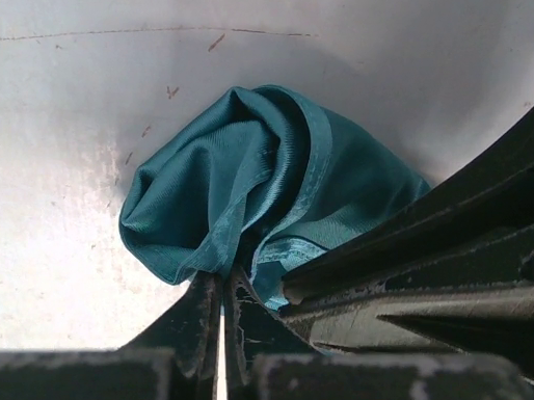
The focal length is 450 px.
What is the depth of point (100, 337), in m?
0.202
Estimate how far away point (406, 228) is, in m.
0.123
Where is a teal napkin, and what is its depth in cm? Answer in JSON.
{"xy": [271, 180], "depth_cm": 13.0}
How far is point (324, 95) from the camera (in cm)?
14.7
